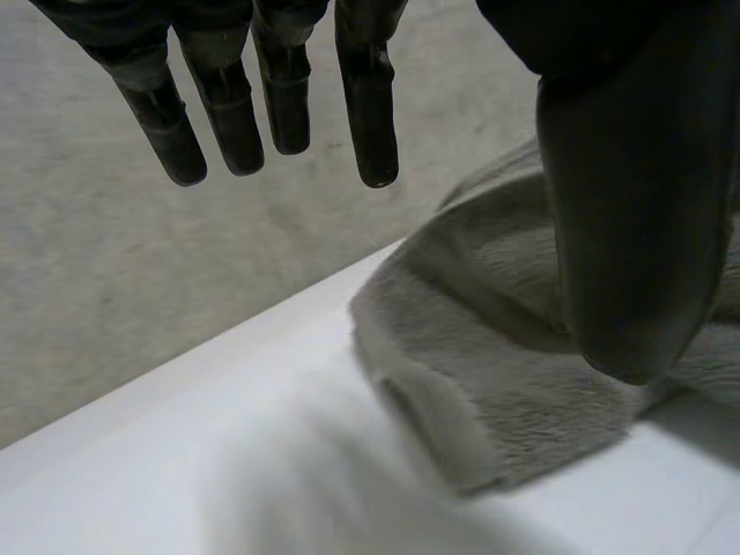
is pixel (65, 265) more distant from the lens than pixel (301, 405)
A. No B. Yes
-> B.
Calculate the distance from pixel (170, 451) to pixel (172, 258).
A. 7 inches B. 5 inches C. 11 inches
-> C.
What depth does the camera see pixel (47, 470) at?
A. 9 inches B. 5 inches C. 16 inches D. 30 inches
-> C.
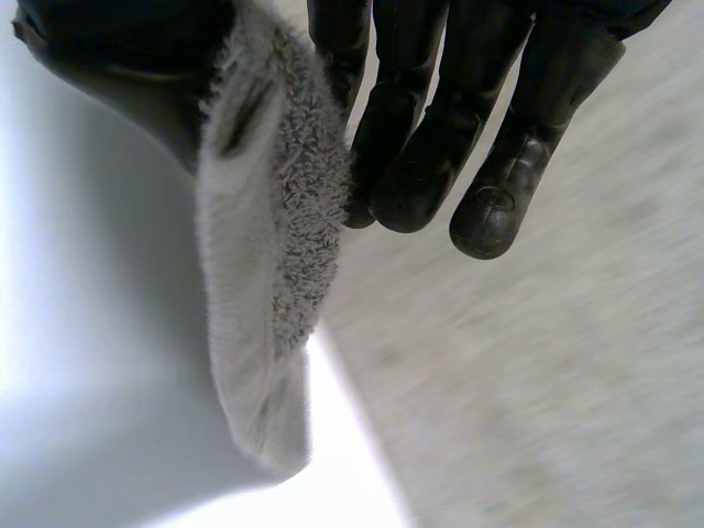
is pixel (601, 440) more distant from the lens than pixel (415, 488)
A. No B. Yes
-> A.
Calculate the distance from pixel (415, 488) to pixel (612, 381).
A. 10 inches B. 5 inches
-> A.
What depth does the camera see pixel (393, 358) at?
A. 22 inches B. 41 inches C. 11 inches D. 79 inches
-> A.
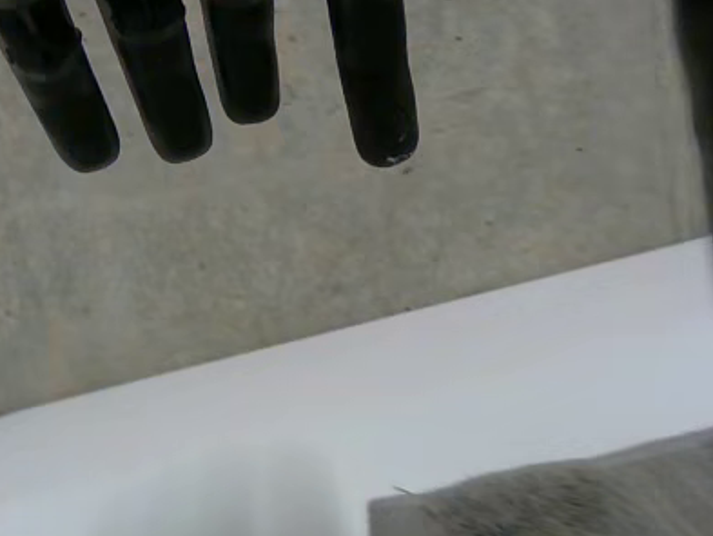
is pixel (537, 235) more distant from the lens than pixel (625, 377)
A. Yes B. No
-> A.
Calculate the distance from pixel (48, 351) to pixel (644, 287).
A. 35 inches B. 168 inches C. 16 inches D. 77 inches
-> C.
What depth does the camera see pixel (48, 351) at?
A. 73 inches B. 143 inches C. 19 inches D. 38 inches
-> C.
